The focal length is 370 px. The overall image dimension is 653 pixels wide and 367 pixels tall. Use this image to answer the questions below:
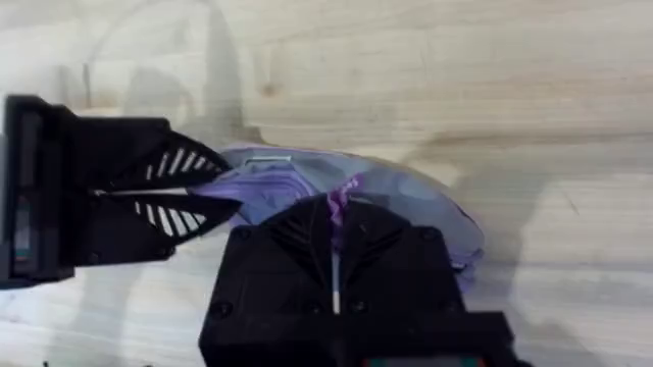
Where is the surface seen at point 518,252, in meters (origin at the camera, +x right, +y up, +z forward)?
(0.137, -0.054, 0.273)

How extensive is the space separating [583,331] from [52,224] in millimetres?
341

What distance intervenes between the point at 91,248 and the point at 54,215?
0.087 ft

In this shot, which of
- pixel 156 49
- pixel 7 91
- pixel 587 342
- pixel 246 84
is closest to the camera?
pixel 587 342

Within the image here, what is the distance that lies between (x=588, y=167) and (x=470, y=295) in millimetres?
123

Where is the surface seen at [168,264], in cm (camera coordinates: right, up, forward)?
(-15.5, -8.3, 35.7)

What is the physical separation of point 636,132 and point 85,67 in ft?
1.585

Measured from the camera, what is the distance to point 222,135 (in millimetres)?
339

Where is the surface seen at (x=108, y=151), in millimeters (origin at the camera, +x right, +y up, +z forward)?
(-131, 16, 220)

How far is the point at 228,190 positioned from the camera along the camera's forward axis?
9.84 inches

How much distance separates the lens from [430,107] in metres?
0.288

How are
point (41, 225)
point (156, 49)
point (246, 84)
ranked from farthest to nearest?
1. point (156, 49)
2. point (246, 84)
3. point (41, 225)

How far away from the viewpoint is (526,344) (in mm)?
271

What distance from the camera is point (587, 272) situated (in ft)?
0.855

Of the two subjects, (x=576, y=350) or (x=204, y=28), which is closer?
(x=576, y=350)

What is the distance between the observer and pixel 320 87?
31.2 centimetres

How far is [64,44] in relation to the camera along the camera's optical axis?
389mm

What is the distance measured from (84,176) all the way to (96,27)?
24.3 cm

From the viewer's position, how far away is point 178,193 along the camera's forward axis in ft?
0.828

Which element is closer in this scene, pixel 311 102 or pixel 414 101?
pixel 414 101

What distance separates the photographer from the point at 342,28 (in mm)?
307

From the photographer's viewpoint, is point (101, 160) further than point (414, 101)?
No

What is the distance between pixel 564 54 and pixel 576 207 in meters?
0.108
